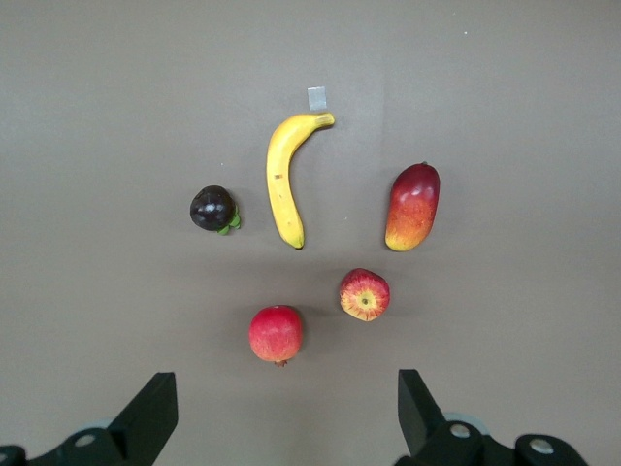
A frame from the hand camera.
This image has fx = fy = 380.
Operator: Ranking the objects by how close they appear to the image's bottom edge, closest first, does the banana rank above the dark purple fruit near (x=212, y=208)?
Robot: no
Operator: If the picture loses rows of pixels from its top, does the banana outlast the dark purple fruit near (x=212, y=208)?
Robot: no
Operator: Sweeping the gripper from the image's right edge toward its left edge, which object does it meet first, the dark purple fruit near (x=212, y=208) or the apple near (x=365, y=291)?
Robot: the apple
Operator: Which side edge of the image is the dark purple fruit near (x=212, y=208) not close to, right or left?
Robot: right
